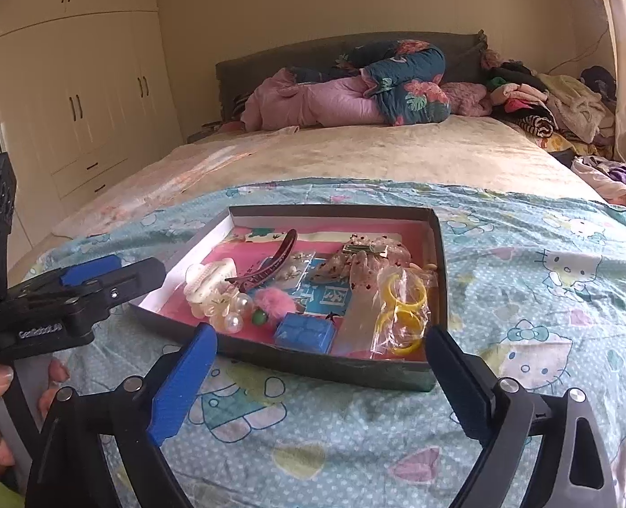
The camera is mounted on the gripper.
- the surface at column 146, row 144 depth beyond the surface at column 296, row 158: 143.0 centimeters
- depth at the surface at column 281, row 153: 82.9 centimeters
- the surface at column 499, row 159 / the surface at column 296, row 158 distance: 56.0 centimeters
